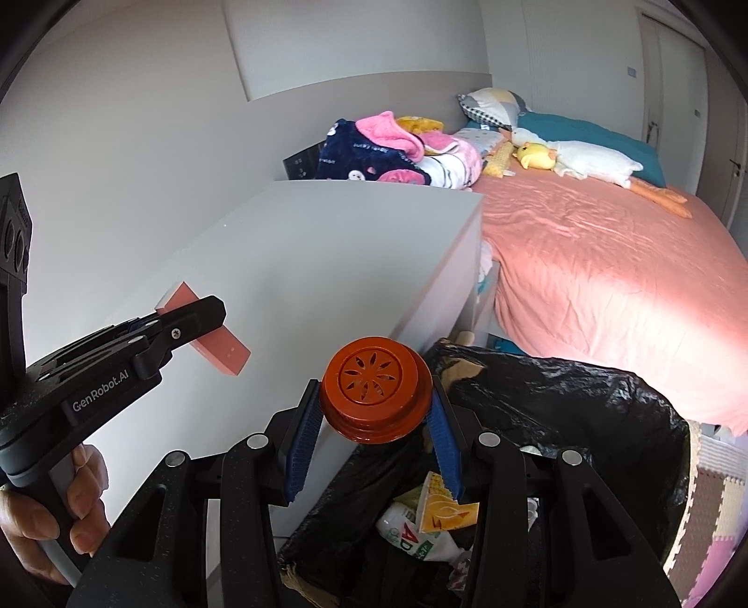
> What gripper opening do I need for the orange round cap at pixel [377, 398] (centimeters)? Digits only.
4.1
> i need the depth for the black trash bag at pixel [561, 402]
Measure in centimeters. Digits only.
28.8
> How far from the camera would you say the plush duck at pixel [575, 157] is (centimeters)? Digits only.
100.2
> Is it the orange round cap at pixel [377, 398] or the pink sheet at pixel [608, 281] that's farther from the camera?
pink sheet
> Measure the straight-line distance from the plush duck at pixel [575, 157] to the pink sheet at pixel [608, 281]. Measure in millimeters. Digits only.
868
